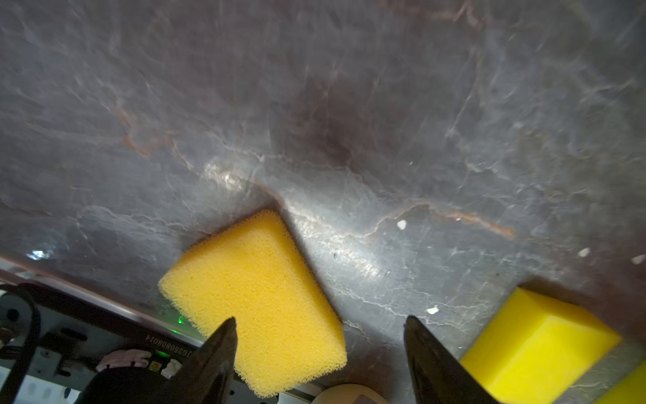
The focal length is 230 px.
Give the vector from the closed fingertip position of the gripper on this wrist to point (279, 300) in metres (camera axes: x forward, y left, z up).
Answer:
(0.040, 0.024, -0.004)

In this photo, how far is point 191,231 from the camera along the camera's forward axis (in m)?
0.14

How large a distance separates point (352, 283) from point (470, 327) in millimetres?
113

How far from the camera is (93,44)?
0.348 feet

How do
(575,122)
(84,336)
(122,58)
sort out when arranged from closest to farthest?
1. (122,58)
2. (575,122)
3. (84,336)

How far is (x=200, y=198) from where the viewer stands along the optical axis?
0.14 metres

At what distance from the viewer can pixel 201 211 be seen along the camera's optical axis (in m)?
0.14

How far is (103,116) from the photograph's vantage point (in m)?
0.12

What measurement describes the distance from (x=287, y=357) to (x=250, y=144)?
5.05 inches

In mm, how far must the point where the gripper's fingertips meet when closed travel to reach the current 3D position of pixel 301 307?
45

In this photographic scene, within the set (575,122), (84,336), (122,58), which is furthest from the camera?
(84,336)

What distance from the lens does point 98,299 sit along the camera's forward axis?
161 mm

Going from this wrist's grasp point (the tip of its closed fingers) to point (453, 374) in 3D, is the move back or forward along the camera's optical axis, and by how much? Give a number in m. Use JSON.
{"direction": "back", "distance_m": 0.030}

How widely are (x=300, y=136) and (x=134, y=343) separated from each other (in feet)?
0.64

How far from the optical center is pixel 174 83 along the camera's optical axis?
0.373 ft

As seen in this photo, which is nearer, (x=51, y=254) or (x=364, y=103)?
(x=364, y=103)

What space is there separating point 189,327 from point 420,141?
0.657 ft

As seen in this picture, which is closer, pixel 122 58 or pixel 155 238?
pixel 122 58

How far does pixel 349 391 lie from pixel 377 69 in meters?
0.23

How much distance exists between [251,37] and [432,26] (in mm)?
88

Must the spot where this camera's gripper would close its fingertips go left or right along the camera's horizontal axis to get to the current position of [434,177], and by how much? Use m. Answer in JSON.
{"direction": "right", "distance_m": 0.071}

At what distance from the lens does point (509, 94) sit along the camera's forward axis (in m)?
0.12

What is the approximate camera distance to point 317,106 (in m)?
0.12

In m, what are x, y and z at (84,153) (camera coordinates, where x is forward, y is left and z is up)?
(0.123, 0.128, 0.024)

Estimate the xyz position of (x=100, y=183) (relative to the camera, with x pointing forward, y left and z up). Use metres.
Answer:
(0.129, 0.125, 0.009)

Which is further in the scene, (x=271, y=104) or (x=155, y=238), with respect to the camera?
(x=155, y=238)

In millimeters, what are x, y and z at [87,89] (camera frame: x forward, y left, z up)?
(112, 115, 52)
